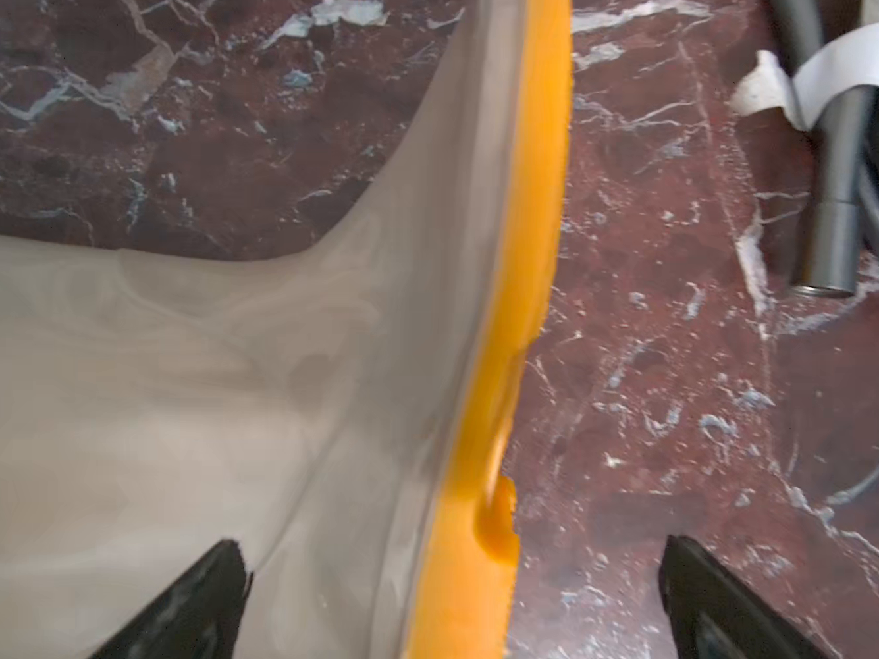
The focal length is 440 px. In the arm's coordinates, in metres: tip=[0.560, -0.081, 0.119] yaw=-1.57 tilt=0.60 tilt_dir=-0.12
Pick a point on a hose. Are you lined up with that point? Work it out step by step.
Hose: at (878, 182)
Where the gripper would land if it went straight down: (444, 514)
Offset right in the image ~ 0.187 m
Offset up in the image ~ 0.109 m
Image right, in the arm's axes = (cos(yaw), sin(yaw)) = (cos(-1.57), sin(-1.57)) = (0.001, -1.000)
Image up, in the arm's axes = (-sin(yaw), cos(yaw)) = (1.000, 0.001)
Move = offset right * image right + offset up * image up = 0.187 * (0.001, -1.000) + 0.109 * (1.000, 0.001) = (0.109, -0.187) m
New position = tip + move = (0.560, -0.081) + (0.109, -0.187) = (0.669, -0.268) m
Length of the move = sqrt(0.109**2 + (-0.187)**2) = 0.216 m
Lined up (within 0.02 m)? 0.216 >= 0.02, so no
